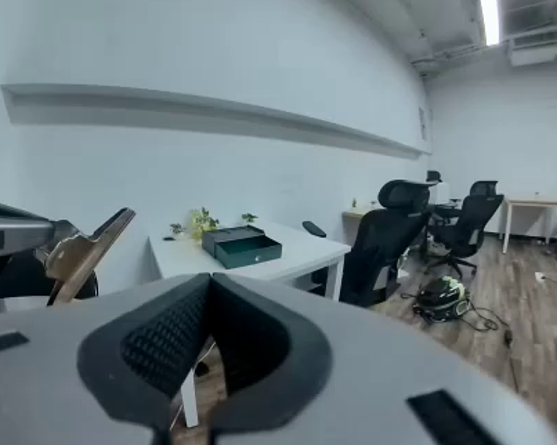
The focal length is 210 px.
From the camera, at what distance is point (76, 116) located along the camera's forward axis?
1.932 feet

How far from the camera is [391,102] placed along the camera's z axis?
224.8 cm

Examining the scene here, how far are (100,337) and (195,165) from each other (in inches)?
44.53

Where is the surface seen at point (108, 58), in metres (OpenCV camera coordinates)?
(-0.699, -0.690, 0.511)

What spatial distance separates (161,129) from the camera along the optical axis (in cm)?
88.0

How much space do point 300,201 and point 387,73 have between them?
6.943ft

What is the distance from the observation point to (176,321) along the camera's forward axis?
0.263 feet

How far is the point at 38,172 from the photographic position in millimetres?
530

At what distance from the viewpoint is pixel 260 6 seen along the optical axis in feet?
3.078

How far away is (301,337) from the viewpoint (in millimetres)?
69

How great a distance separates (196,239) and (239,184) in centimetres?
45.3

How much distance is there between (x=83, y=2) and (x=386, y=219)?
182.4 cm

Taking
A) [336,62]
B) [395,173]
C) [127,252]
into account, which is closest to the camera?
[127,252]

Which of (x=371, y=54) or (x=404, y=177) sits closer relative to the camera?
(x=371, y=54)

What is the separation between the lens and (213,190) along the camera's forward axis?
114.8 centimetres

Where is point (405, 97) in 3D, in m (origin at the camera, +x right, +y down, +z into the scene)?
(1.942, -1.644, 2.599)

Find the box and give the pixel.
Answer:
(242, 246)

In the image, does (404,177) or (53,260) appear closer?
(53,260)
